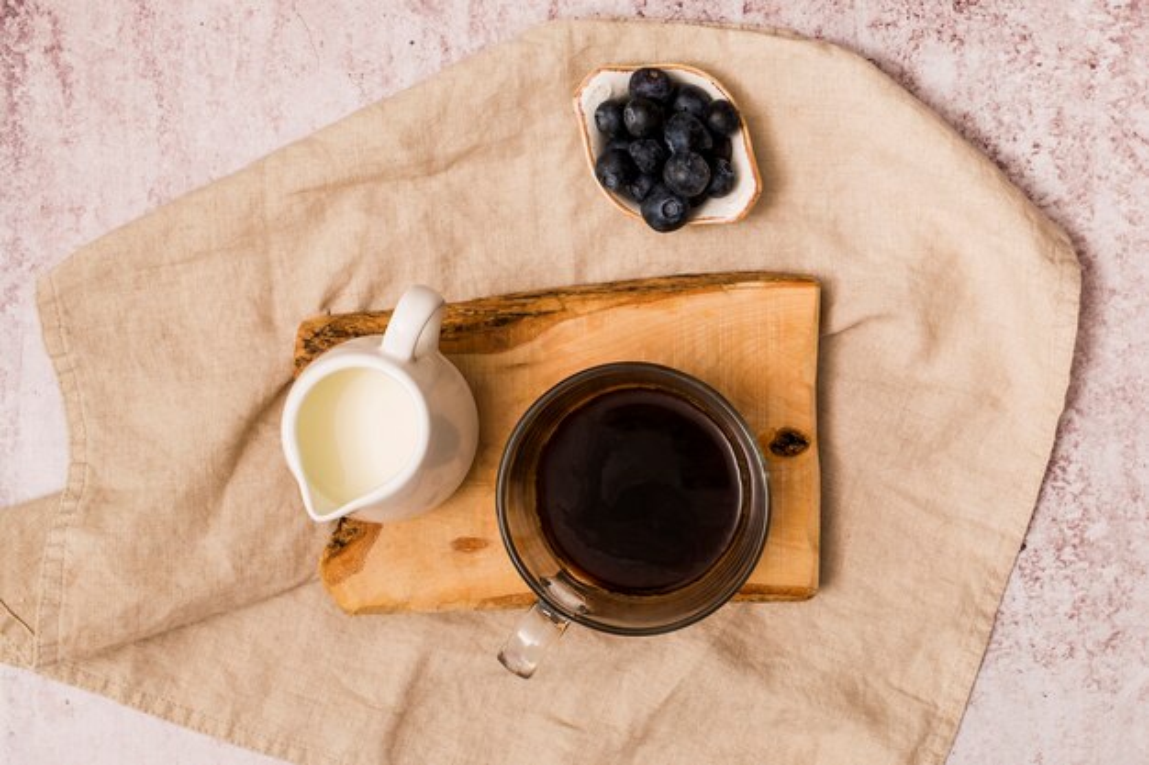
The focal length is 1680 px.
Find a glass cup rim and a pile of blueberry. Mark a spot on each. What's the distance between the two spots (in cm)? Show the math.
Glass cup rim: at (713, 402), depth: about 52.1 cm
Pile of blueberry: at (665, 147), depth: about 56.0 cm
Difference in the image plane: about 8.6 cm
Depth difference = 56.0 - 52.1 = 3.9 cm
Straight-line distance = sqrt(difference in the image plane^2 + depth difference^2) = sqrt(8.6^2 + 3.9^2) = 9.4 cm
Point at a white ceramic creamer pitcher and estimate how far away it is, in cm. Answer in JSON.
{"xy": [382, 421], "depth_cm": 53.6}
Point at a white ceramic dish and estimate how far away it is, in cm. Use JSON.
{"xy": [680, 74], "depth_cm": 56.9}
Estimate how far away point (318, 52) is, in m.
0.60
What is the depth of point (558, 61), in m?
0.58
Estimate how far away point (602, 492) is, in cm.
53.5
